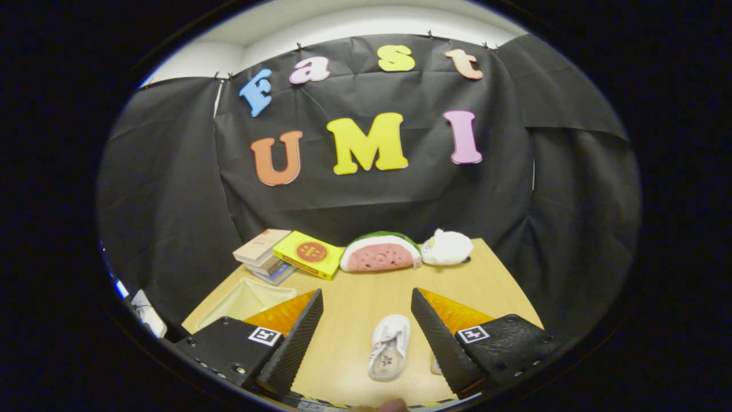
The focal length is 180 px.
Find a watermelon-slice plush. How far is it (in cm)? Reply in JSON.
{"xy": [382, 250], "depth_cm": 61.6}
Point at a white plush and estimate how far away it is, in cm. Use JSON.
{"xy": [446, 250], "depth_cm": 58.6}
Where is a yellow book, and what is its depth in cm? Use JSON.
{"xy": [306, 252], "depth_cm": 66.6}
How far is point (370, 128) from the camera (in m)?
0.770
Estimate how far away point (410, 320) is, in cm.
39.6
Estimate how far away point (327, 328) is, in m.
0.384
